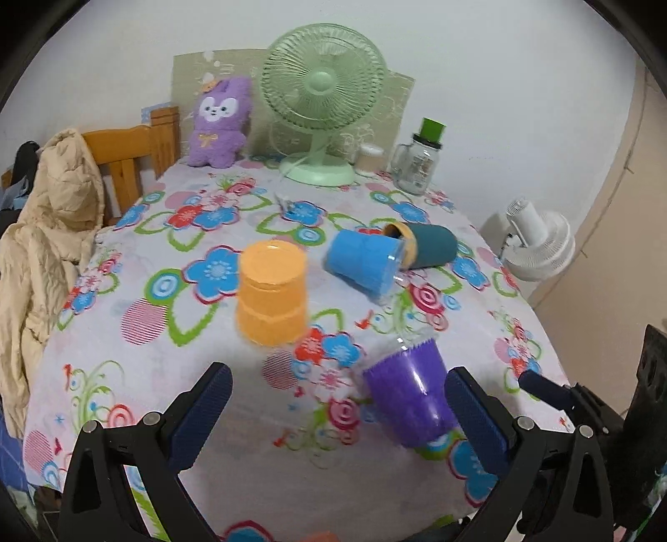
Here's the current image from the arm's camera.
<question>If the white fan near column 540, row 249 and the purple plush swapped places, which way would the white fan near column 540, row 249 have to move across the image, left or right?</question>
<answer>left</answer>
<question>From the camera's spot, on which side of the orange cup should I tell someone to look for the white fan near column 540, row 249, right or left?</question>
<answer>right</answer>
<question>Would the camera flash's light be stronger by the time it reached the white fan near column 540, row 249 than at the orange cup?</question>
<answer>no</answer>
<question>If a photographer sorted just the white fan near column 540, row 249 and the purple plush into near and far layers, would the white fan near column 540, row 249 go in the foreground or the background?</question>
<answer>the background</answer>
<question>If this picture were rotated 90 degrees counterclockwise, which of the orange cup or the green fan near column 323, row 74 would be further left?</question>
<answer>the green fan</answer>
